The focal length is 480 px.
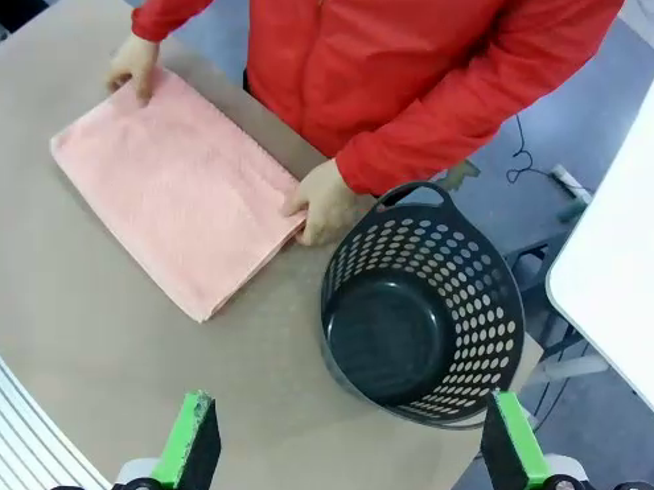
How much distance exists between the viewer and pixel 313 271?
2.361ft

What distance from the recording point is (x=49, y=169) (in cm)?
71.4

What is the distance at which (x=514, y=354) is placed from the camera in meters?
0.523

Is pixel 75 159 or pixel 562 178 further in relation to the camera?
pixel 562 178

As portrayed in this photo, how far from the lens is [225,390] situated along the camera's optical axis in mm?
641

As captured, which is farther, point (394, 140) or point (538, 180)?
point (538, 180)

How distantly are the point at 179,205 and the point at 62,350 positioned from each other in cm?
28.6

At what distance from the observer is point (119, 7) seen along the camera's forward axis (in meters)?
0.851

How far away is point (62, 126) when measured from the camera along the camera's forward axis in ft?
2.441

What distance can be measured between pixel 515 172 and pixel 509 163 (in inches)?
1.99

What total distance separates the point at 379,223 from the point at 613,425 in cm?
176.2

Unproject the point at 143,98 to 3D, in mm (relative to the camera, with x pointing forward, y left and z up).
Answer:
(744, 309, 251)

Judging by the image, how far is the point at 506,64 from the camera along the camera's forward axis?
505mm

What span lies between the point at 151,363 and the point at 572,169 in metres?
2.060

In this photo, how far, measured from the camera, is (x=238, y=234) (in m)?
0.717

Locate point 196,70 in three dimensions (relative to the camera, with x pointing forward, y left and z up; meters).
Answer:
(0.817, 0.238, 0.322)

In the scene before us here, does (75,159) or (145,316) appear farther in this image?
(75,159)

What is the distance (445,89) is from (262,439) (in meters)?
0.525

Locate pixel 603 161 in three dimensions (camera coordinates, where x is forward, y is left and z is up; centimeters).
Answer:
(209.1, -137.2, 43.8)

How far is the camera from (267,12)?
2.085ft

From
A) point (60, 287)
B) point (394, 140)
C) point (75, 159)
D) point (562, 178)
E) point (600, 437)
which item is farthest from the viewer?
point (562, 178)

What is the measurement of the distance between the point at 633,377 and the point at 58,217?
105.9 cm

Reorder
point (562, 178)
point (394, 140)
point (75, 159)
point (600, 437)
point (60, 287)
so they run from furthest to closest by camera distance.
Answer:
point (562, 178), point (600, 437), point (75, 159), point (60, 287), point (394, 140)
